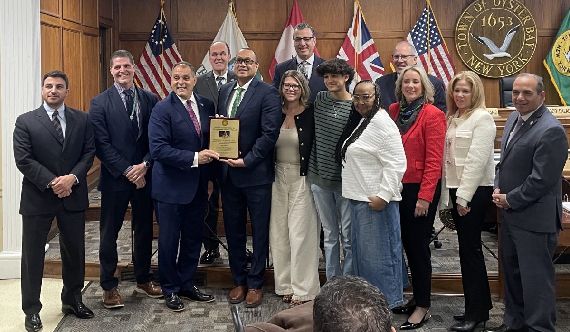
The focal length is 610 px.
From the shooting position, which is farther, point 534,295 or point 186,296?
point 186,296

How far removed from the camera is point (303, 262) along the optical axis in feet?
12.7

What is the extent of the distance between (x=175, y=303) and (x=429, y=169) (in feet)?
5.91

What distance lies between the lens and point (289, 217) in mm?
3898

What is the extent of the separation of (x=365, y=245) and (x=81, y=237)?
67.9 inches

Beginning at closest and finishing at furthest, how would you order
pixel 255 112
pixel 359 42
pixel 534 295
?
pixel 534 295 → pixel 255 112 → pixel 359 42

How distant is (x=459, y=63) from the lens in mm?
8078

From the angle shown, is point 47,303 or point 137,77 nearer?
point 47,303

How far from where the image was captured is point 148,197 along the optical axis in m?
4.00

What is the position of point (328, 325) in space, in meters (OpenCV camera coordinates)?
(0.10, 0.37, 1.39)

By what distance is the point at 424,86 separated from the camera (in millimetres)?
3391

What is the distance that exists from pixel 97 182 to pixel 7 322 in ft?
11.3

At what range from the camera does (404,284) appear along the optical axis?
372 centimetres

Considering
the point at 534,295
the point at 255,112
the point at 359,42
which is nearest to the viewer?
the point at 534,295

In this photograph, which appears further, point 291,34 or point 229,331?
point 291,34

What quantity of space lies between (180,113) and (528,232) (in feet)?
6.98

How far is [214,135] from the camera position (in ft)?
12.3

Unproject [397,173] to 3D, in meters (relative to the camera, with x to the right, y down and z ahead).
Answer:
(0.60, 0.04, 3.25)

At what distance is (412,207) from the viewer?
346 cm

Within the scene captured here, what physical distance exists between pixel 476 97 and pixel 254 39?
5.07 m

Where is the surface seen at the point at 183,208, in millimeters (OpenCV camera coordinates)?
(-651, 273, 3902)

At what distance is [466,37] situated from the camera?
802 centimetres

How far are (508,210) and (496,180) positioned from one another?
0.74ft
